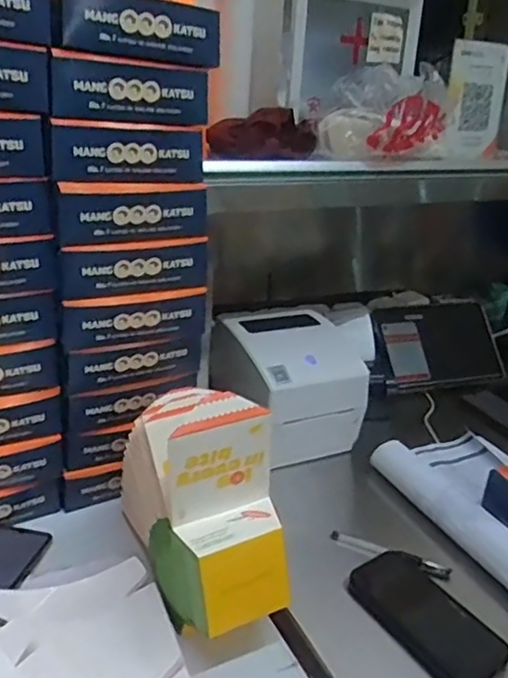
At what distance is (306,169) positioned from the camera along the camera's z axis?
91.4cm

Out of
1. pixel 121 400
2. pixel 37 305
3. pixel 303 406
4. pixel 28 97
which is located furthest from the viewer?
pixel 303 406

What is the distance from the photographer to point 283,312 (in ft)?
3.50

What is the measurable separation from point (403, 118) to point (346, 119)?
0.10 meters

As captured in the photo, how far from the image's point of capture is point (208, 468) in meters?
0.62

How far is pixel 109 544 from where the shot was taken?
0.79 meters

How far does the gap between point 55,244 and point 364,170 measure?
0.47 meters

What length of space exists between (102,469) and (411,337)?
65.5 cm

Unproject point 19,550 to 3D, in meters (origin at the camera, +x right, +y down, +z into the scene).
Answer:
(-0.283, 0.254, 0.775)

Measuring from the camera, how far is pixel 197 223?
75.3cm

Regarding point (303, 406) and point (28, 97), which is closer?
point (28, 97)

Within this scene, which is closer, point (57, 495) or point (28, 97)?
point (28, 97)

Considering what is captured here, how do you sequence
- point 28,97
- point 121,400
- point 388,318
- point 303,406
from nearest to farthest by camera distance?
1. point 28,97
2. point 121,400
3. point 303,406
4. point 388,318

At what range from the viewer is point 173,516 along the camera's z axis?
0.63 meters

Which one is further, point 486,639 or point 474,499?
point 474,499

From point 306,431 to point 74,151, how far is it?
0.49 metres

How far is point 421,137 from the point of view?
1.00 metres

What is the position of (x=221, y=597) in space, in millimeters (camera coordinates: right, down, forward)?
(-31, 246, 610)

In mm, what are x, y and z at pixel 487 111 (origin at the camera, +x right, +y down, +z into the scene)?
(457, -443, 1190)

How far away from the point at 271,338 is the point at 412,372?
16.82 inches

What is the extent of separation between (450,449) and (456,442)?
33mm

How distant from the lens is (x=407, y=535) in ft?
2.91

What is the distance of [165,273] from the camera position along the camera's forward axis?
2.459 ft
